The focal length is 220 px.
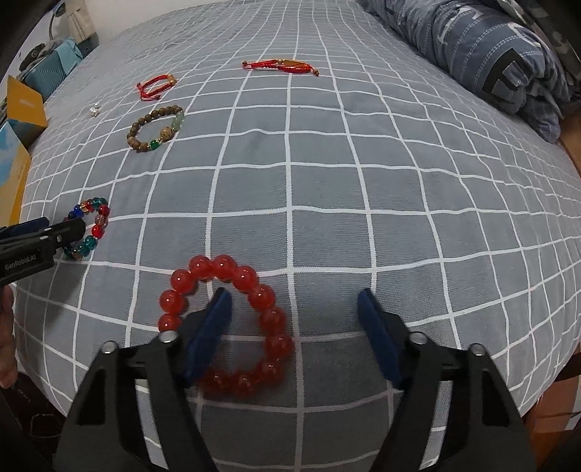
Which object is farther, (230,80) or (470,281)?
(230,80)

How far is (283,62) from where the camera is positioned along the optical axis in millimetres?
225

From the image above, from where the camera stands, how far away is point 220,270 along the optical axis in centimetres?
11.1

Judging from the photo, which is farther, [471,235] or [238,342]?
[471,235]

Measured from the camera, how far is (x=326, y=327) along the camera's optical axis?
0.101 m

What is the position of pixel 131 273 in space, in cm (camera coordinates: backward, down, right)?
(-10.8, 2.2, -10.0)

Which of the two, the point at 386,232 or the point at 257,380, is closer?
the point at 257,380

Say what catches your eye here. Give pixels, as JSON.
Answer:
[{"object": "red bead bracelet", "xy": [254, 277]}]

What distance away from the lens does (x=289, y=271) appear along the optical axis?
114mm

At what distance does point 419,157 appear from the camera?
0.509ft

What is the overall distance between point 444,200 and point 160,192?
7.98 inches

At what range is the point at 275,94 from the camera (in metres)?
0.184

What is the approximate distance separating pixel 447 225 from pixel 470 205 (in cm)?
3.8

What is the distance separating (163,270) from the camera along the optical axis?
11.2 centimetres

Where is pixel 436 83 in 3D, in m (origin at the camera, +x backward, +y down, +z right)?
(-0.238, -0.242, 0.221)

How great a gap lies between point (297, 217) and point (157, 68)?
409mm

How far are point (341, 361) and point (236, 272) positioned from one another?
0.226ft

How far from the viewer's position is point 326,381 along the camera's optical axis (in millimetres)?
89
